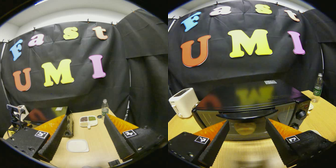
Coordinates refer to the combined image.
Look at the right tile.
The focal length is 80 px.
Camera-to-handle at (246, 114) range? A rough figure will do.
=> 15 centimetres
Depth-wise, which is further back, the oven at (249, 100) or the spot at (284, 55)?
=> The spot at (284, 55)
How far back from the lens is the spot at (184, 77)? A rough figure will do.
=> 47 centimetres
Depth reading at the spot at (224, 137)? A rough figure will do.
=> 9 centimetres
